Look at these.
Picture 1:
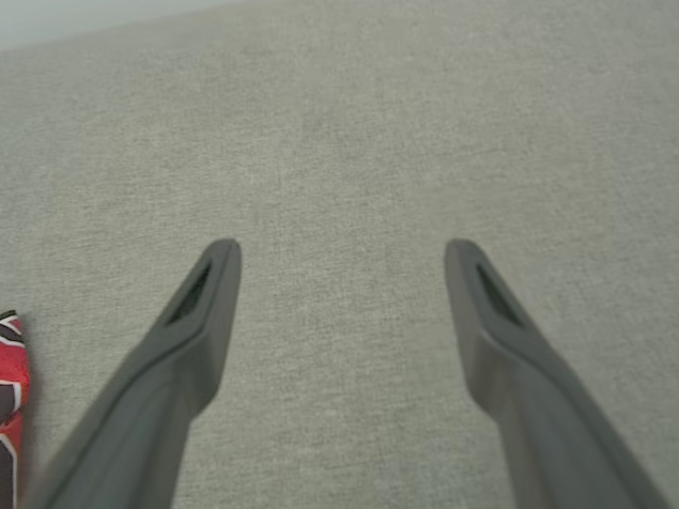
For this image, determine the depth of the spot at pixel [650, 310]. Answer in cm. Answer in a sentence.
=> The spot at pixel [650, 310] appears at a camera distance of 24 cm.
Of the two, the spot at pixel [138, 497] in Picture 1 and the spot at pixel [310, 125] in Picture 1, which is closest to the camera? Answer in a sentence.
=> When the spot at pixel [138, 497] in Picture 1 and the spot at pixel [310, 125] in Picture 1 are compared by distance to the camera, the closer is the spot at pixel [138, 497] in Picture 1.
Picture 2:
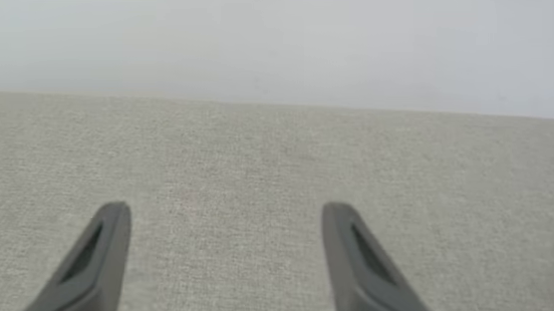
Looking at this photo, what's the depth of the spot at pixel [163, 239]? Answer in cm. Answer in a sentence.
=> The range from the camera to the spot at pixel [163, 239] is 28 cm.
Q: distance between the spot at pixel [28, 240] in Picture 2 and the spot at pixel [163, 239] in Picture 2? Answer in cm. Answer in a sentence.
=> Measured point to point, the spot at pixel [28, 240] in Picture 2 and the spot at pixel [163, 239] in Picture 2 are 8 cm apart.
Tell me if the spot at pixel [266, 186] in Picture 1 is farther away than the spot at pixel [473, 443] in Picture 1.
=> yes
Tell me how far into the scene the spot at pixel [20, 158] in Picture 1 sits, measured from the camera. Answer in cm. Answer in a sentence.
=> The depth of the spot at pixel [20, 158] in Picture 1 is 35 cm.
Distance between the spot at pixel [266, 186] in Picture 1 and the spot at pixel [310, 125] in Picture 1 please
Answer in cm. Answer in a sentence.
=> Going straight from the spot at pixel [266, 186] in Picture 1 to the spot at pixel [310, 125] in Picture 1 covers 5 cm.
